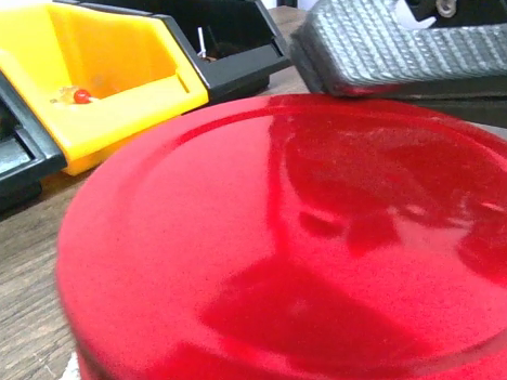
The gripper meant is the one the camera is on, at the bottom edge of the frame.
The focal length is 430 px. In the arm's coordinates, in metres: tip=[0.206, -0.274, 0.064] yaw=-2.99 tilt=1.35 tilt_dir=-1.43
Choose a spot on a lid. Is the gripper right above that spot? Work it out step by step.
Lid: at (306, 273)
Going straight down, the gripper lands at: (321, 377)
Offset right in the picture ≈ -0.006 m
Offset up in the picture ≈ -0.016 m (measured in the arm's xy plane; from this camera angle, the point appears above the landing spot)
Picture right, in the arm's axes = (cos(yaw), sin(yaw)) = (cos(-2.99), sin(-2.99)) = (-0.989, -0.151)
Picture up, in the arm's axes = (-sin(yaw), cos(yaw)) = (0.151, -0.989)
Move = offset right * picture right + offset up * picture up = -0.006 * (-0.989, -0.151) + (-0.016) * (0.151, -0.989) = (0.004, 0.017) m
Goal = tip + move = (0.206, -0.274) + (0.004, 0.017) = (0.210, -0.257) m
Length of the move = sqrt(0.004^2 + 0.017^2) = 0.017 m
Lined up (within 0.02 m)? 0.017 < 0.02, so yes
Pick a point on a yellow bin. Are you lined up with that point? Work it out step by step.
Yellow bin: at (50, 47)
Going straight down, the gripper lands at: (321, 377)
Offset right in the picture ≈ -0.247 m
Offset up in the picture ≈ 0.353 m
Picture right, in the arm's axes = (cos(yaw), sin(yaw)) = (cos(-2.99), sin(-2.99)) = (-0.989, -0.151)
Picture up, in the arm's axes = (-sin(yaw), cos(yaw)) = (0.151, -0.989)
Move = offset right * picture right + offset up * picture up = -0.247 * (-0.989, -0.151) + 0.353 * (0.151, -0.989) = (0.298, -0.312) m
Goal = tip + move = (0.206, -0.274) + (0.298, -0.312) = (0.504, -0.586) m
Length of the move = sqrt(0.298^2 + (-0.312)^2) = 0.431 m
Lined up (within 0.02 m)? 0.431 >= 0.02, so no
